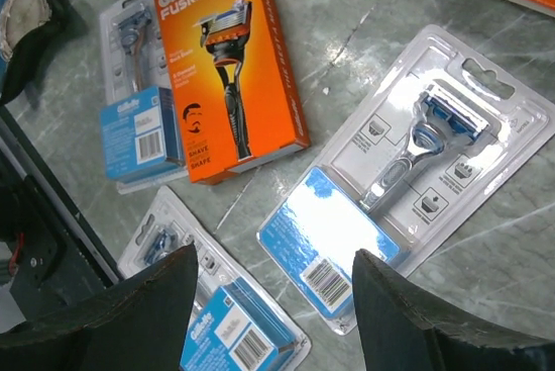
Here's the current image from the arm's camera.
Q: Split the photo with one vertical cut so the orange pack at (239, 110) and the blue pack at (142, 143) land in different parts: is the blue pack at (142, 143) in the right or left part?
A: Left.
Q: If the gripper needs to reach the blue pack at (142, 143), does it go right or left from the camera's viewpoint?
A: Left.
